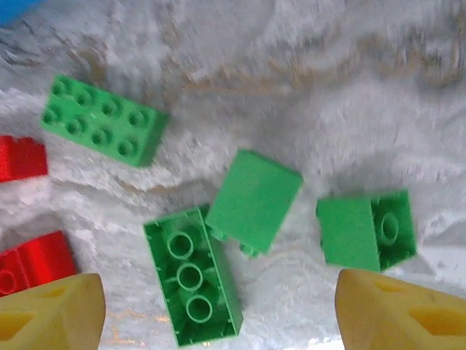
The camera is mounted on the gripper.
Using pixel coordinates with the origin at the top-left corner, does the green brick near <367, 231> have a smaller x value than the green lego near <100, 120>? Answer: no
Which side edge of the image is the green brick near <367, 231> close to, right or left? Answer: right
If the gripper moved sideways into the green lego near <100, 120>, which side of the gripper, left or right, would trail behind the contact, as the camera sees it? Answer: right
